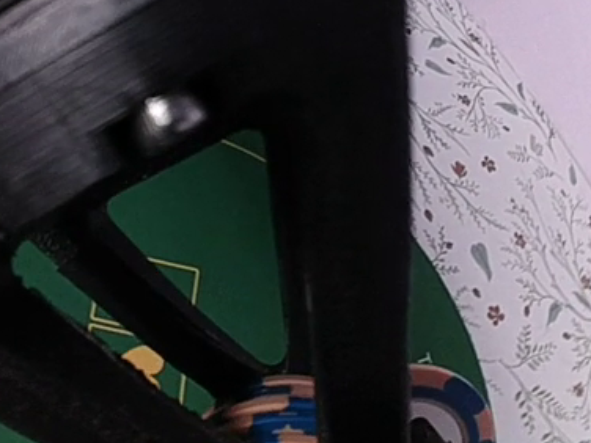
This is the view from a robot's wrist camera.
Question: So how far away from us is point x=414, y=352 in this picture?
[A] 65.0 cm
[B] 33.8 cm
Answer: B

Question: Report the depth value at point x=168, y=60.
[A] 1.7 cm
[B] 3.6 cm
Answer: B

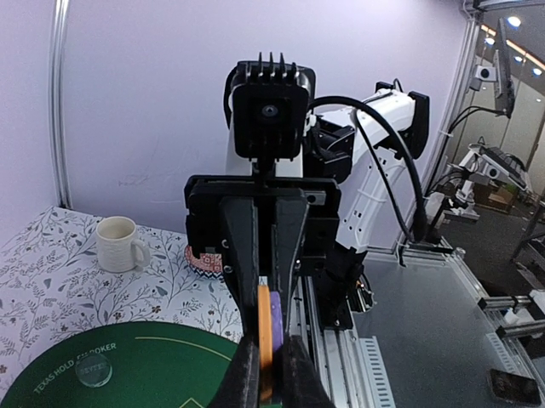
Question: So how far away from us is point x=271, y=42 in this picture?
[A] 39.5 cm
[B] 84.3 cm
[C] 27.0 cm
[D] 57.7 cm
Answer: D

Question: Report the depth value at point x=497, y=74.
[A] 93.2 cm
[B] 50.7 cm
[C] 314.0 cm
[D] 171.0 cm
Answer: B

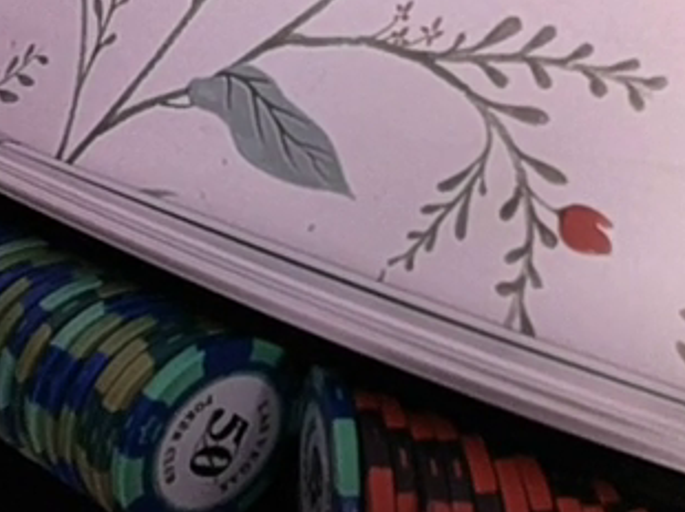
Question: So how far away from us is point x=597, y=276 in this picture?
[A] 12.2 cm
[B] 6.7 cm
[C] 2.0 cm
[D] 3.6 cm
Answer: A

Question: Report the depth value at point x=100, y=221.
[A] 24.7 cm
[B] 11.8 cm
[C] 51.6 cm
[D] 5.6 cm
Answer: B

